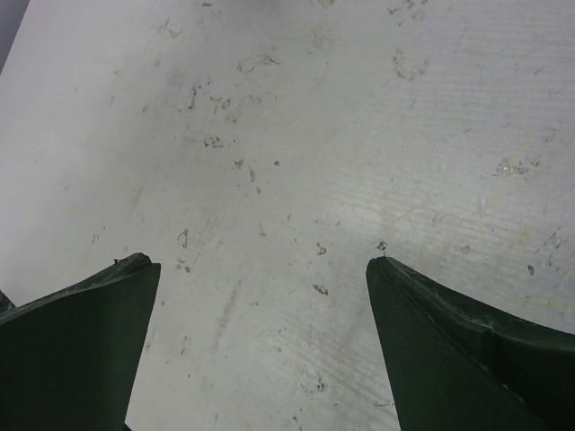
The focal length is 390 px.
Which one is closer up, the surface at 23,33 or the surface at 240,309? Format: JSON -> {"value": "surface at 240,309"}
Estimate the distance between the camera and the surface at 216,329. (in cm) Format: JSON -> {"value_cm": 26.6}
Which sits closer to the camera, the surface at 137,397 or the surface at 546,180, in this frame? Format: JSON -> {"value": "surface at 546,180"}
Depth estimate for the surface at 339,108, please. (in cm) Format: JSON -> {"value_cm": 25.7}
Need depth of the surface at 189,292 from the camera. (in cm) Format: JSON -> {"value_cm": 28.5}
